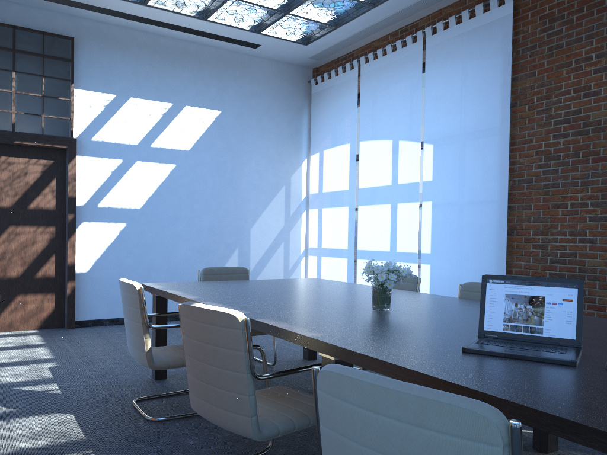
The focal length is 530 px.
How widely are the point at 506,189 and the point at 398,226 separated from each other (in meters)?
1.65

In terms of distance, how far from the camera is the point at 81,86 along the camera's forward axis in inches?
266

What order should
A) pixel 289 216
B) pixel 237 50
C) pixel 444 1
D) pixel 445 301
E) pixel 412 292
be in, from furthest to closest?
1. pixel 289 216
2. pixel 237 50
3. pixel 444 1
4. pixel 412 292
5. pixel 445 301

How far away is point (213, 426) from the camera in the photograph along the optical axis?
339 centimetres

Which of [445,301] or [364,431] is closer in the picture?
[364,431]

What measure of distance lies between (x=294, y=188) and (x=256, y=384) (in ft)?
15.2

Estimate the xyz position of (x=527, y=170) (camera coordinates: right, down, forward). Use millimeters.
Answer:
(2244, -778, 5266)

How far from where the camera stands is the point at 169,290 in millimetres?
4035

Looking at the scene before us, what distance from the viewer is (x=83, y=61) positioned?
6.77m

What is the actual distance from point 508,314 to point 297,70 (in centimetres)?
710

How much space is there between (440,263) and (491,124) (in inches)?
64.8

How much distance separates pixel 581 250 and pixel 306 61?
17.1 feet

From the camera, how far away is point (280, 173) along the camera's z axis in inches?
329

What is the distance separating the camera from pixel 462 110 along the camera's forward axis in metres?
5.87

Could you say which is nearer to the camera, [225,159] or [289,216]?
[225,159]

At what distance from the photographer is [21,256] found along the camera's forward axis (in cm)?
651

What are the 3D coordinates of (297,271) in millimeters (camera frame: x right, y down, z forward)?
(-102, 379, 8577)

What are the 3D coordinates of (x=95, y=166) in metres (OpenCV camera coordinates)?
(-2.72, -1.07, 6.89)

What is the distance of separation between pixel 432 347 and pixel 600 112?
370 cm

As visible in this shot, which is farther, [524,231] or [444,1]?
[444,1]

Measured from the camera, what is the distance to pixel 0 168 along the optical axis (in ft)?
20.9

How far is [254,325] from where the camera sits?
2.68m

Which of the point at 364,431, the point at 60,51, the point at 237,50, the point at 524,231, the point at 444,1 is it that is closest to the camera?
the point at 364,431
